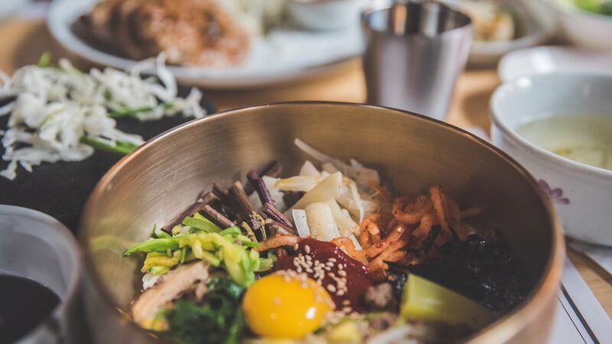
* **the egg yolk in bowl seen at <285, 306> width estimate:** 36 millimetres
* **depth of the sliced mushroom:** 339 millimetres
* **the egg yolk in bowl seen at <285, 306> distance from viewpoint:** 321 millimetres
